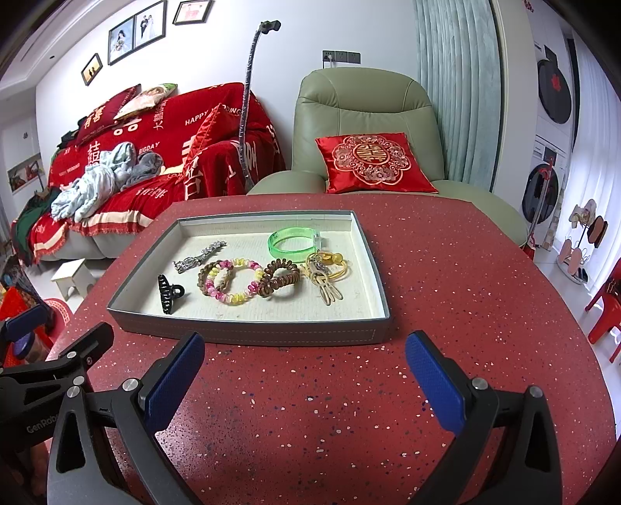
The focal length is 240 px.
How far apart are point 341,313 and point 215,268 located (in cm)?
15.7

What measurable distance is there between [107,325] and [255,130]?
54.32 inches

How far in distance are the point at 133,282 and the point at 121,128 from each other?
1.81 metres

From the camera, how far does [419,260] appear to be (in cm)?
30.5

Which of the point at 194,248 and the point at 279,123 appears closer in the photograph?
the point at 194,248

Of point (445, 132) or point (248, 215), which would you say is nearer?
point (248, 215)

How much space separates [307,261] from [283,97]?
1.54 meters

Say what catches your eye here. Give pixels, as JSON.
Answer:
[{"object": "green bangle", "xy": [293, 244]}, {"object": "coil tie", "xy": [281, 279]}, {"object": "bead bracelet", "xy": [233, 281]}]

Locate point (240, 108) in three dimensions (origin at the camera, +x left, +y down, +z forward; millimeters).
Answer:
(387, -947, 1189)

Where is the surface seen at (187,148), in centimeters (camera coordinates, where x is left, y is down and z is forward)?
(72.2, -72.7, 123.1)

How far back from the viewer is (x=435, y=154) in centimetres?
98.9

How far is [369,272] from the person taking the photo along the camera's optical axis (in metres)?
0.26

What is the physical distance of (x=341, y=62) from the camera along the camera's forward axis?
1161 millimetres

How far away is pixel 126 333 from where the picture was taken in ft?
0.70

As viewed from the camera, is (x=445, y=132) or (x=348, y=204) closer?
(x=348, y=204)

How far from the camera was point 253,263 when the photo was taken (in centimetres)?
29.0

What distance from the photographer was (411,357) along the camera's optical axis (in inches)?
3.70

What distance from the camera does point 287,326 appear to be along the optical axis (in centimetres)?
18.7
